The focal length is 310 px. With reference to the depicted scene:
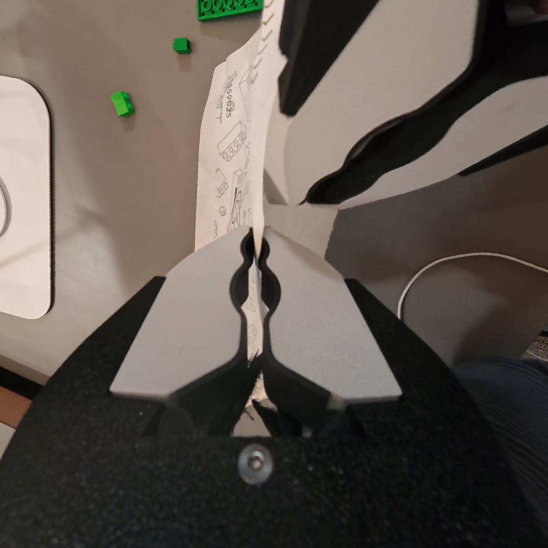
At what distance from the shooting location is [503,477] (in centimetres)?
5.8

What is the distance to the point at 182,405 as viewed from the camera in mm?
65

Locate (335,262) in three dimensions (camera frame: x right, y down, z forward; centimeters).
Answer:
(4.9, -1.1, 25.6)

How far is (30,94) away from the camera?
0.229 meters

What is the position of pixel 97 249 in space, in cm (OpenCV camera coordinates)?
(-16.7, -2.4, 27.4)

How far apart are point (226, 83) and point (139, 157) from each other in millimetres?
101

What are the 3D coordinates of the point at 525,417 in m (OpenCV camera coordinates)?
(0.142, 0.080, 0.193)

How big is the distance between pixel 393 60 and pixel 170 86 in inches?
8.53

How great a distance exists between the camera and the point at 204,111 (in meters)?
0.213

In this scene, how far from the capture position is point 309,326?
0.268 ft

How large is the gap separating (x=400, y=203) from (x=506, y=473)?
205mm

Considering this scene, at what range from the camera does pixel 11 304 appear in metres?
0.301

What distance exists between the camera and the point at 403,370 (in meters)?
0.073

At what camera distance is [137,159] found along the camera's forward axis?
0.243 m

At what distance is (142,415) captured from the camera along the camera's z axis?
61mm
